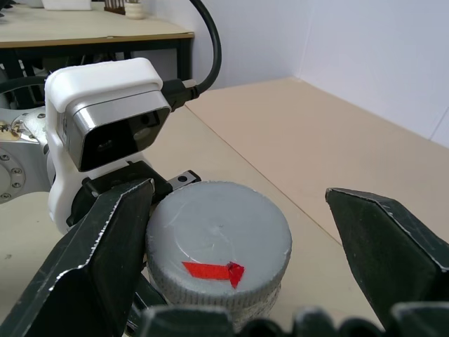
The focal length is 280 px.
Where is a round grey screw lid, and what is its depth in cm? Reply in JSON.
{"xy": [218, 247], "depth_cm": 8.2}
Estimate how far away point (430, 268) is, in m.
0.057
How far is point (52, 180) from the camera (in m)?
0.159
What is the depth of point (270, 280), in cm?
7.5
